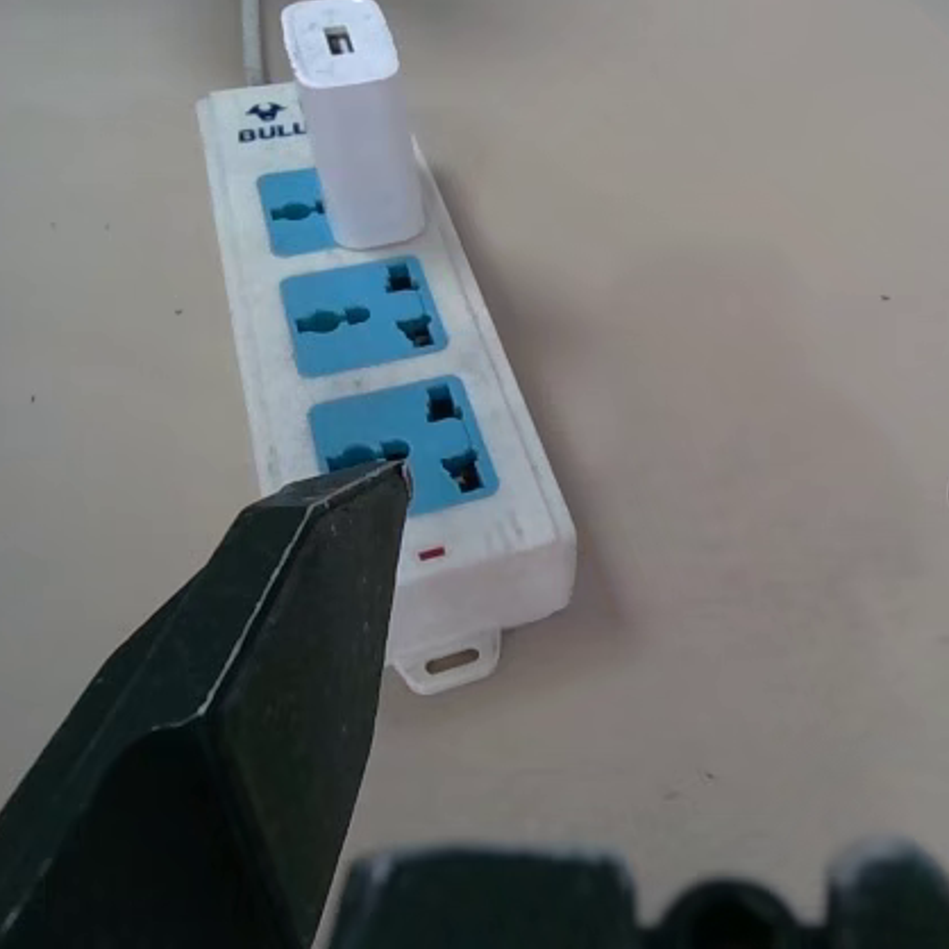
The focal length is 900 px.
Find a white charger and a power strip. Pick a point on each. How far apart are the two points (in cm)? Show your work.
White charger: pixel (339, 39), depth ~ 20.4 cm
Power strip: pixel (368, 353), depth ~ 20.5 cm
Difference across the image ~ 7.2 cm
Depth difference = 20.5 - 20.4 = 0.1 cm
Total distance = sqrt(difference across the image**2 + depth difference**2) = sqrt(7.2**2 + 0.1**2) = 7.2 cm
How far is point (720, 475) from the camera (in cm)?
23.7
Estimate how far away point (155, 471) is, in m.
0.219
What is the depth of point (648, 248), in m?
0.292
